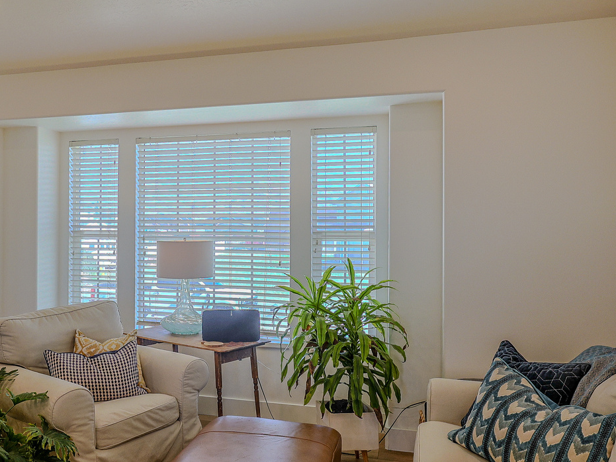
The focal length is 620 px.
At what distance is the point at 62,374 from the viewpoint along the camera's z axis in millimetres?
3192

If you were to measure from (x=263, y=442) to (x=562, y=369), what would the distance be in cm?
133

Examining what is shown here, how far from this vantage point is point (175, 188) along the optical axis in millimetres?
4719

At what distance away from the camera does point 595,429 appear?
7.41 ft

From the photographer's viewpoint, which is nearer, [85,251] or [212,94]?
[212,94]

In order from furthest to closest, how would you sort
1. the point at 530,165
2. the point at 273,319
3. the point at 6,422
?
1. the point at 273,319
2. the point at 530,165
3. the point at 6,422

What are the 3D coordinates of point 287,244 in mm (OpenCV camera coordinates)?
(-177, 97, 4560)

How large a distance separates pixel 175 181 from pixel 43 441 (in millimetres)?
2503

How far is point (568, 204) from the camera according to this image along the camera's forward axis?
3.56m

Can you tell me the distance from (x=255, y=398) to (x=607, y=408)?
8.07 ft

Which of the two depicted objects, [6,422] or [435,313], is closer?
[6,422]

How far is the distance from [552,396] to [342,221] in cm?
197

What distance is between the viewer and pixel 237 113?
419cm

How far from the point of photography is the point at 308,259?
4513 millimetres

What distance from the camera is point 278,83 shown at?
389 centimetres

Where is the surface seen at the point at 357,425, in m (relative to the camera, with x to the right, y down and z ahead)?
(0.25, 1.10, 3.62)

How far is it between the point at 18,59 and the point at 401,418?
3467 mm

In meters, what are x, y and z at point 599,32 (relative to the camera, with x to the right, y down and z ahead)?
(1.48, -1.05, 3.53)

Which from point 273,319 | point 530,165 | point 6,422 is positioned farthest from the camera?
point 273,319

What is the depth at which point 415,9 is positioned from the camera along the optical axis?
3.39 meters

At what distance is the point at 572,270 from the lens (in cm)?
355

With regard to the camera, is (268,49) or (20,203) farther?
(20,203)

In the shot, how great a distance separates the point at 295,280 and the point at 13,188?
2.42 meters
